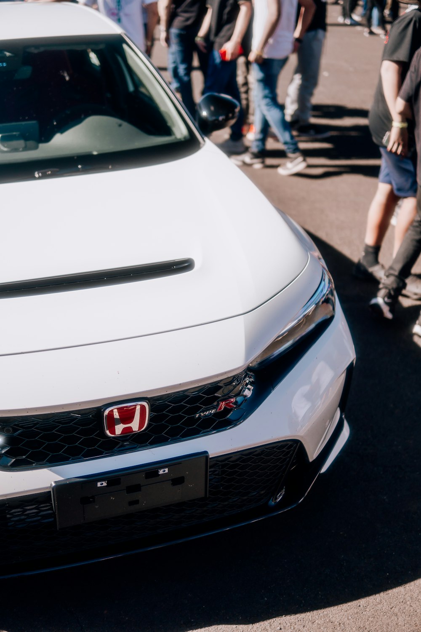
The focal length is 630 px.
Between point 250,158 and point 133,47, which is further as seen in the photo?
point 250,158

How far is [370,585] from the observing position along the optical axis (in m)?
2.07

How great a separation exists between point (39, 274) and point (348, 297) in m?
2.31

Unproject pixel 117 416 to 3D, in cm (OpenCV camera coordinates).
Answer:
(-24, 26, 163)

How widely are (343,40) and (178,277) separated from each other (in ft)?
37.7

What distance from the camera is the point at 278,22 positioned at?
16.4 feet

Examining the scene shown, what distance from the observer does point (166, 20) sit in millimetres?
5570

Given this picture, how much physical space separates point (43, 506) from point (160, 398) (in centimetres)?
42

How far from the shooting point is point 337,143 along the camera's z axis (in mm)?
6395

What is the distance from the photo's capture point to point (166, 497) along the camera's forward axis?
5.73 ft

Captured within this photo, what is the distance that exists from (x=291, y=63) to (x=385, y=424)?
8406 millimetres

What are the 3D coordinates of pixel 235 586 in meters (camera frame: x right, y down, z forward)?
(0.08, 0.88, 2.05)

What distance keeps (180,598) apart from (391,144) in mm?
2578

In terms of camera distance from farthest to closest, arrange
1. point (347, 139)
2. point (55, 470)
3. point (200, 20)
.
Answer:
point (347, 139) → point (200, 20) → point (55, 470)

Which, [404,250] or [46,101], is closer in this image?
[46,101]

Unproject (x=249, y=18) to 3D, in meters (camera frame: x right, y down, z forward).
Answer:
(0.33, -2.49, 5.25)

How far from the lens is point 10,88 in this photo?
2.72 m

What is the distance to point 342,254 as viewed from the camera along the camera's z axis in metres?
4.24

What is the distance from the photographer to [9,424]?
158 cm

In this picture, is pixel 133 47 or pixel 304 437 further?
pixel 133 47

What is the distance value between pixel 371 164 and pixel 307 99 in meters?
1.00

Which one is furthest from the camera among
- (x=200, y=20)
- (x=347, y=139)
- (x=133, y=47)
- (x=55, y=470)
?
(x=347, y=139)

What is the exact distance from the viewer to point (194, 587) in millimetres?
2039
